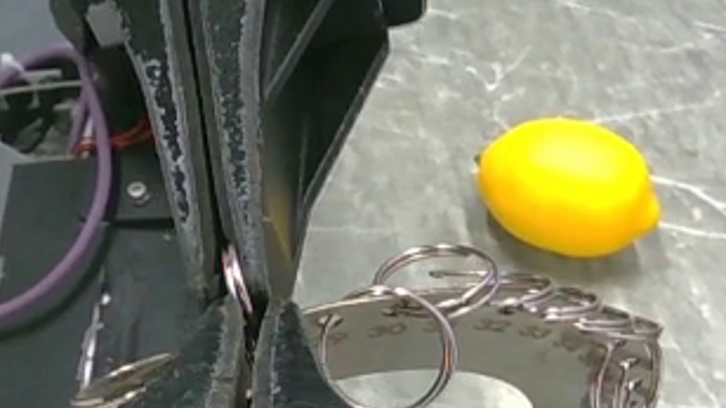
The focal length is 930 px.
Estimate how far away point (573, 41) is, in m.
0.578
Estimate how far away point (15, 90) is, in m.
0.581
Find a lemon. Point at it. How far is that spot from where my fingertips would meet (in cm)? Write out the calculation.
Where the fingertips would meet: at (253, 321), depth ~ 14.9 cm
Lemon: at (564, 185), depth ~ 44.6 cm
Forward = object depth - fingertip depth = 44.6 - 14.9 = 29.7 cm
Right of the fingertips ~ 13.9 cm
Down from the fingertips ~ -2.8 cm
Distance = sqrt(forward**2 + right**2 + down**2) = sqrt(29.7**2 + 13.9**2 + (-2.8)**2) = 32.9 cm
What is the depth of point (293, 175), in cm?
16.6
